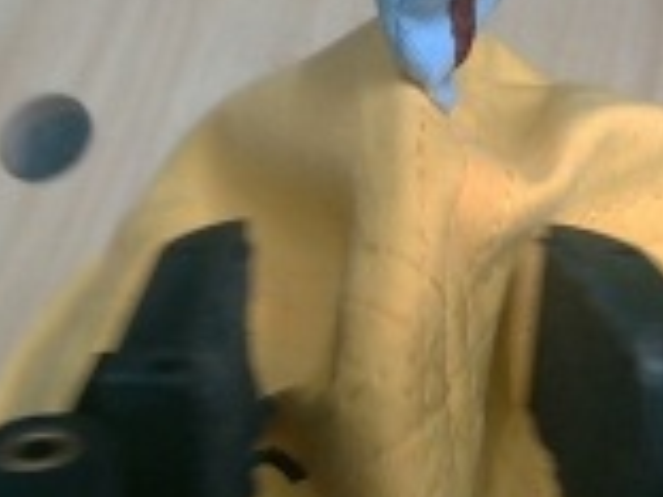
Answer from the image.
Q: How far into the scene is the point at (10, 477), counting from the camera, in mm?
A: ~68 millimetres
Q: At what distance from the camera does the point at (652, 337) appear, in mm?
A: ~82 millimetres
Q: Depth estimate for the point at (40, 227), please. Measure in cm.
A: ~44.5 centimetres
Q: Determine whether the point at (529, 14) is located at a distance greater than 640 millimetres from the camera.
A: no
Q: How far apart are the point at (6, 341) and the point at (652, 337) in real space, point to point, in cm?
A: ~38.7 centimetres
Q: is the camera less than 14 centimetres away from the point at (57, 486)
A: yes
